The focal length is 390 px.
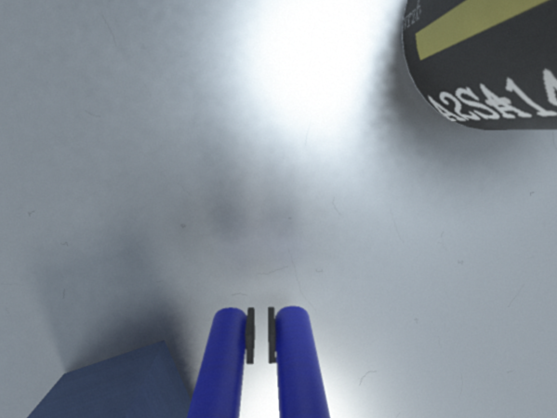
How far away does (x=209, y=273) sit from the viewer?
0.537 ft

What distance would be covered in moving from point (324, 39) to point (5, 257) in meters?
0.156

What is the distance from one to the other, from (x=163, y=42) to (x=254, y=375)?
0.471 ft

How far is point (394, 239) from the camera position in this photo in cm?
16.3

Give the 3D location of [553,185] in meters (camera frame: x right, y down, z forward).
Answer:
(0.113, -0.010, 0.160)

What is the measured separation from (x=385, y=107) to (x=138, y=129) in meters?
0.098

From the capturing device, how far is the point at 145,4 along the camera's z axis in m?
0.143

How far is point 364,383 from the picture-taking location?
0.577ft

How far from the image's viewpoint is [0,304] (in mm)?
164

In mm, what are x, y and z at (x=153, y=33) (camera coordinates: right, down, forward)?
(-47, -66, 145)

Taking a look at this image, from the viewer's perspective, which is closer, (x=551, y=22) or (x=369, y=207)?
(x=551, y=22)

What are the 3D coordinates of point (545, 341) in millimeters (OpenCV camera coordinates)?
(119, 59, 174)

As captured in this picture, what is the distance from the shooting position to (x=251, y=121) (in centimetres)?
15.2

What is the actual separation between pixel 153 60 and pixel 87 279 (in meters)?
0.094

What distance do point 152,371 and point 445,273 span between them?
0.413ft

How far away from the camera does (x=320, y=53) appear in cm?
14.8

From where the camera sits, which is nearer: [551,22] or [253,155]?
[551,22]

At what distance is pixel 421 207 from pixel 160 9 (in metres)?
0.128

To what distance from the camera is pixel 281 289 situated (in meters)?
0.166

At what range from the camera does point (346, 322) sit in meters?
0.170
